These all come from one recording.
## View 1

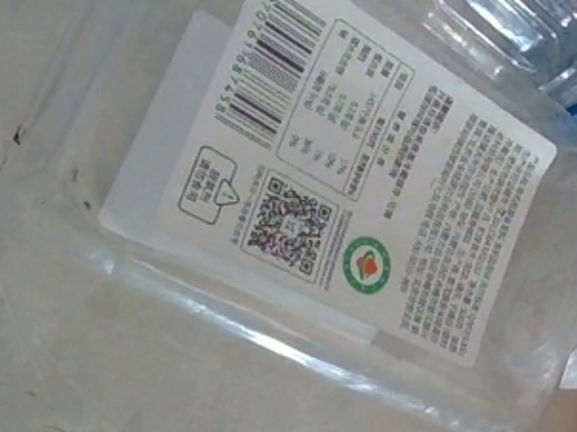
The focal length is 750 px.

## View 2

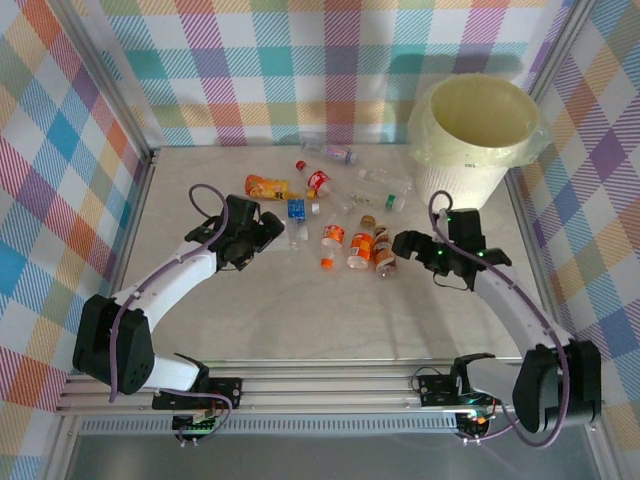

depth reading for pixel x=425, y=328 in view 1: 0.167 meters.
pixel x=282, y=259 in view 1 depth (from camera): 0.152 meters.
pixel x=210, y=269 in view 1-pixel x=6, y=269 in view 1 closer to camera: Pixel x=210, y=269 in view 1.
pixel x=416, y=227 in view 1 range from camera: 0.168 meters.
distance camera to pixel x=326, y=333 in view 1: 0.157 meters.
